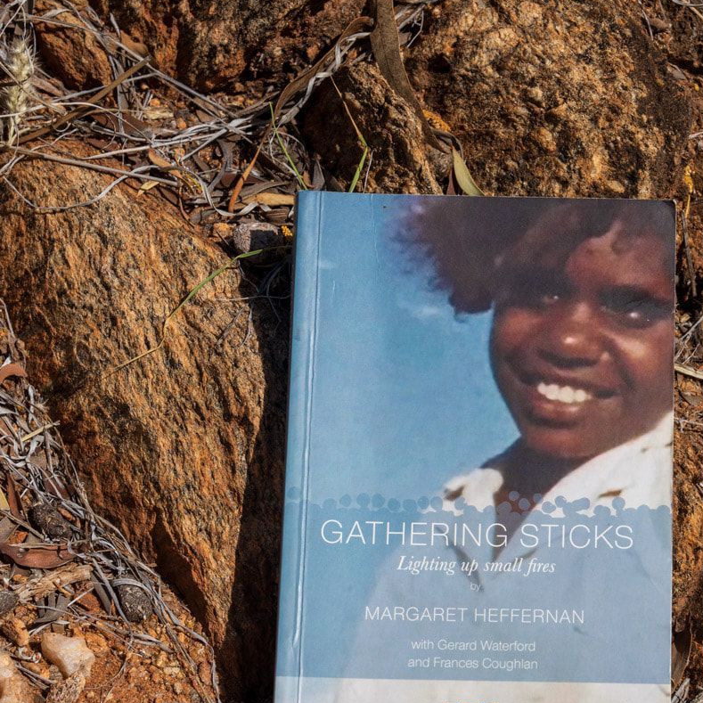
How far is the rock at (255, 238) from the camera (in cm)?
61.3
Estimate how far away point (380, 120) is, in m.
0.61
